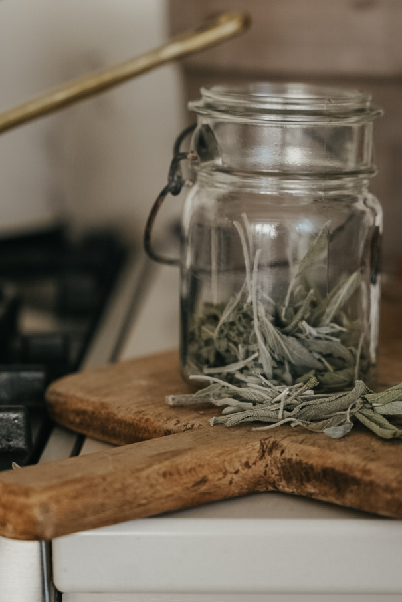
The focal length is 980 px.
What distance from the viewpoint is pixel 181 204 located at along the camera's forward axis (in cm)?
107

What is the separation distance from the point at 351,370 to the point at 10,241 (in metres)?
0.57

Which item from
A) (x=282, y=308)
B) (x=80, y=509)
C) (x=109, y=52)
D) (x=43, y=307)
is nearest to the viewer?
(x=80, y=509)

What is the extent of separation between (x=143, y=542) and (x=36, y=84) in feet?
2.40

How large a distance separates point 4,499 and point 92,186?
0.72 meters

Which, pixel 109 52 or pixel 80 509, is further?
pixel 109 52

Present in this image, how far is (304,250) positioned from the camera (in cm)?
53

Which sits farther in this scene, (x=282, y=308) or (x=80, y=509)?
(x=282, y=308)

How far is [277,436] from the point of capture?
0.47 m

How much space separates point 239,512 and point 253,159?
19 centimetres

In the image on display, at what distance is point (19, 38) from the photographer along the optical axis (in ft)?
3.45

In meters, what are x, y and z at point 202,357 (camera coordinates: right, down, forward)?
(0.00, 0.03, 0.54)

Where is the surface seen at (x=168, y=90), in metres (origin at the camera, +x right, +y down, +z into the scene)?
(-0.04, -0.23, 1.08)

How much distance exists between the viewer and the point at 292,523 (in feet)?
1.43

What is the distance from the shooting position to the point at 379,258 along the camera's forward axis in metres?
0.57

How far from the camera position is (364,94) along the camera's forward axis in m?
0.55

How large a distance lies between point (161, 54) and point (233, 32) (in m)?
0.05

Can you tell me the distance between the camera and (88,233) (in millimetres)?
1077

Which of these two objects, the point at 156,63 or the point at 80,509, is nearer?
the point at 80,509

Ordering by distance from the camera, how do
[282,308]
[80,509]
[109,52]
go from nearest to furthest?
[80,509] < [282,308] < [109,52]

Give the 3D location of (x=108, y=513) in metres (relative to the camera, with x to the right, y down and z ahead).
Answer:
(-0.04, 0.09, 0.43)

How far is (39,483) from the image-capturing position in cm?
42

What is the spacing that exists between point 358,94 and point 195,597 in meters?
0.28
